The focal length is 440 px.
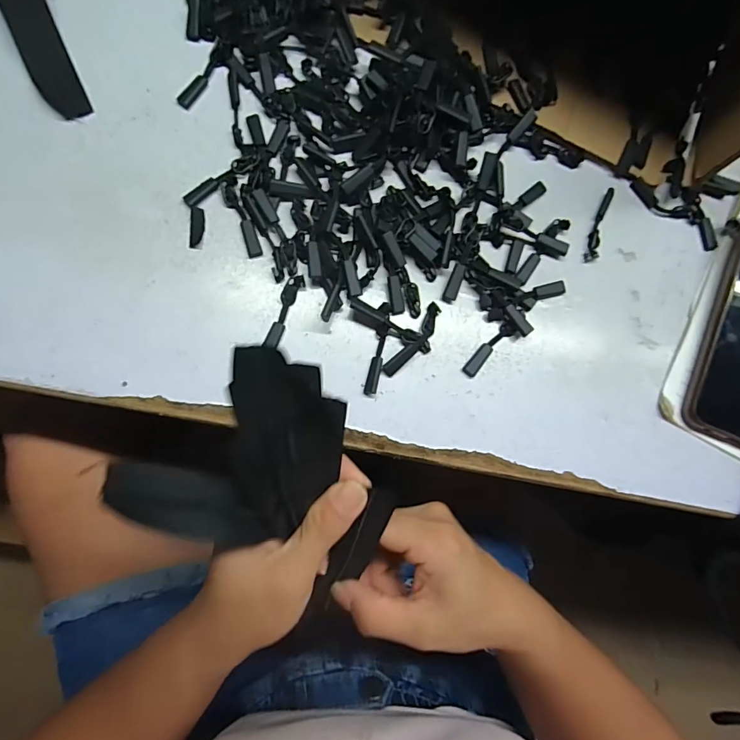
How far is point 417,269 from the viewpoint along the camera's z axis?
0.296 metres

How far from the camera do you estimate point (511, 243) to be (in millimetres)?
302

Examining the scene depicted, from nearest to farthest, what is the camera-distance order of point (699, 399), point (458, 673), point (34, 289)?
1. point (34, 289)
2. point (699, 399)
3. point (458, 673)

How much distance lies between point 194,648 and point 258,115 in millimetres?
314

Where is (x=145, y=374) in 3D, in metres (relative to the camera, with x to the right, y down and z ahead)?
(-0.137, 0.003, 0.269)

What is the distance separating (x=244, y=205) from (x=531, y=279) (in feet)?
0.653

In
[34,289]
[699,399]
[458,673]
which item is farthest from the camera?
[458,673]

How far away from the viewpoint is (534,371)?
0.293 meters

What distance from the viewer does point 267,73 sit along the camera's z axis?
0.972 feet

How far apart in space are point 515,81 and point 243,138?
0.641 ft

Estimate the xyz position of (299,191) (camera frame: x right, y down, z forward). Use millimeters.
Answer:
(-46, -117, 288)

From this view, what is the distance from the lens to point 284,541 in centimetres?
20.3

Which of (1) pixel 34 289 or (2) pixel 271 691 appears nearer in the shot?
(1) pixel 34 289

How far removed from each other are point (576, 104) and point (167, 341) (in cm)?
33.1

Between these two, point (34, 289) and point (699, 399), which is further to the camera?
point (699, 399)

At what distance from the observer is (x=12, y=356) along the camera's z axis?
10.22 inches

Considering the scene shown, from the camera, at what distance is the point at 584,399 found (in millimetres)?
295

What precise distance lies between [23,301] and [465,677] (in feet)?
1.313

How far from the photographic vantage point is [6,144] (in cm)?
27.8

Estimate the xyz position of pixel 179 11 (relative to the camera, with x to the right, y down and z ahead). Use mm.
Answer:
(-130, -246, 304)

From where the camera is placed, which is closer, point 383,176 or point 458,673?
point 383,176

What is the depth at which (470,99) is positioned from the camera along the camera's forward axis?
0.298 m

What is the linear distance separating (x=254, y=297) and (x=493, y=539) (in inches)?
15.19
